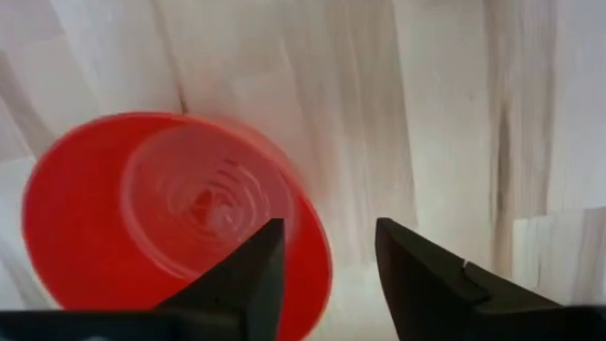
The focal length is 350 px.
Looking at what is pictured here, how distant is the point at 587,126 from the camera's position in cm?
14.5

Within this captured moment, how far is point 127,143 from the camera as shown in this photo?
150 mm

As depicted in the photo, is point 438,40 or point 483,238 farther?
point 483,238

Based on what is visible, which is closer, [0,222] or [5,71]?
[5,71]

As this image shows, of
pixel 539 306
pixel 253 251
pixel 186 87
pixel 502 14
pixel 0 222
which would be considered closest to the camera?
pixel 539 306

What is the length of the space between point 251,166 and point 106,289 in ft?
0.277

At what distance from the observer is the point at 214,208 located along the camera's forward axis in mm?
164

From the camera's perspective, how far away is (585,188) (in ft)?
0.512

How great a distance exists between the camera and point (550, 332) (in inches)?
1.67

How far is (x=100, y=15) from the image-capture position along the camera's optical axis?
0.144 metres

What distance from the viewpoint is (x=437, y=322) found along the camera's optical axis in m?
0.069

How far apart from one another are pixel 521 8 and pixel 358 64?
0.063 metres

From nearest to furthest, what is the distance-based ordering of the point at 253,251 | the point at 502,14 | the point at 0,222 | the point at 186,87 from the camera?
the point at 253,251, the point at 502,14, the point at 186,87, the point at 0,222

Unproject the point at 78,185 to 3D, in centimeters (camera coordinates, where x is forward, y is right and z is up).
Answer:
(14.5, -9.4, -0.6)

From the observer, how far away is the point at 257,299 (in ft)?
0.215

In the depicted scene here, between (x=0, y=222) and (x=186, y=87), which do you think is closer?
(x=186, y=87)

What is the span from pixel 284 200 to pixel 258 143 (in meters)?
0.029

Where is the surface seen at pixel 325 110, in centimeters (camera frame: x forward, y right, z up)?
(15.2, 1.0, 2.6)

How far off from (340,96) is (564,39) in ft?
0.289

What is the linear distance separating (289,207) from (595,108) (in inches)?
5.33

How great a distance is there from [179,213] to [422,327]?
124 millimetres

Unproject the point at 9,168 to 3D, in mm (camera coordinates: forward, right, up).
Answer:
(176, -149, 1)

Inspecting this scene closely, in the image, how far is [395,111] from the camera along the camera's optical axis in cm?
15.0
